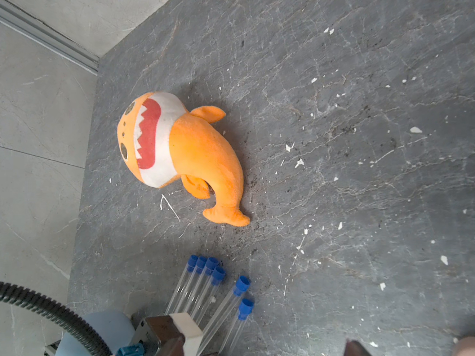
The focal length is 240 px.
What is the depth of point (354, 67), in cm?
24.8
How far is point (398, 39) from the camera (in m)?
0.227
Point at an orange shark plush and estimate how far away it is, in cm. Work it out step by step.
Pixel: (173, 146)
Endpoints: (124, 113), (243, 180)
Size in the image = sqrt((243 - 124)**2 + (180 - 113)**2) = 137 px
True size ~ 18.0 cm
Distance from the camera = focal length * true size / size in the image = 240 * 18.0 / 137 = 31.5 cm
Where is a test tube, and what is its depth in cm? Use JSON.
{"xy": [188, 272], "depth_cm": 34.4}
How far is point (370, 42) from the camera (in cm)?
24.2
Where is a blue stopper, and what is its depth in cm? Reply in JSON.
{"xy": [248, 304], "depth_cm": 28.0}
